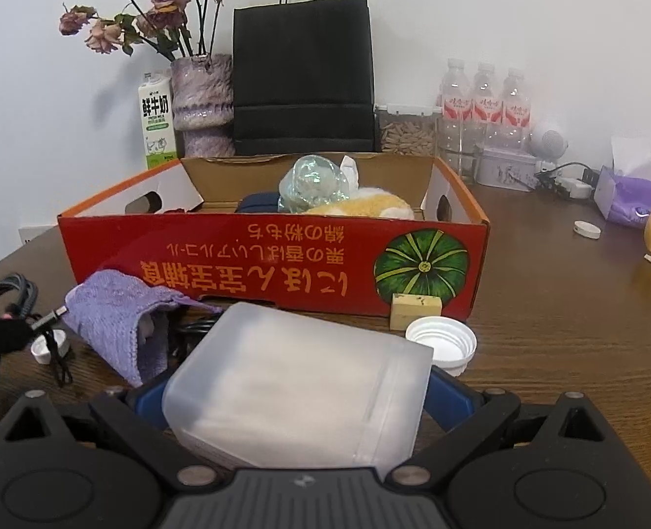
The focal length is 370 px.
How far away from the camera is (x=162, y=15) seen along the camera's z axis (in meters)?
0.471

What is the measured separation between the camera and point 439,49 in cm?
60.7

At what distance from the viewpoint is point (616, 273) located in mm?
299

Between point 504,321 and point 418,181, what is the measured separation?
0.229 m

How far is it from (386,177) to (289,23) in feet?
1.223

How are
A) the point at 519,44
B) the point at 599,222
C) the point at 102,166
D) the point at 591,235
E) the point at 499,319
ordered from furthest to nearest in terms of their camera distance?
the point at 102,166, the point at 519,44, the point at 599,222, the point at 591,235, the point at 499,319

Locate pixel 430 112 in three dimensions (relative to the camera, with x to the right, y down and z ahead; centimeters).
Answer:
(18.2, -26.1, 56.9)

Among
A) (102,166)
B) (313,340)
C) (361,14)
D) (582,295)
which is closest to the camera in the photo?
(313,340)

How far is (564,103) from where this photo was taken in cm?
59.1

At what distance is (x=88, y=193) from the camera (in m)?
0.890

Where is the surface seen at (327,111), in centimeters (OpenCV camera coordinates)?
(0.6, -26.7, 59.9)

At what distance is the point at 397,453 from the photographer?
8.6 centimetres

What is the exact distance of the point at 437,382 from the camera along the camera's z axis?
0.367 ft

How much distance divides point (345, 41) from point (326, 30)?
3.9 cm

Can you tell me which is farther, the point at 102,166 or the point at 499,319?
the point at 102,166

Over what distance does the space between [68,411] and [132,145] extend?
3.012 feet

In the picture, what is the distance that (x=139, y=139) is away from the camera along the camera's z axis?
0.796 meters

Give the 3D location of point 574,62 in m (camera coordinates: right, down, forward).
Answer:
(0.526, -0.428, 0.544)

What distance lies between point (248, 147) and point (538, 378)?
2.002 ft

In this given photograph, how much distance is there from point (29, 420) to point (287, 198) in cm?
28.3

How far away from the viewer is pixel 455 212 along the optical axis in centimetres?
27.9

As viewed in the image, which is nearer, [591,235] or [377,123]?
[591,235]

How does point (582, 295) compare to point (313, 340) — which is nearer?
point (313, 340)
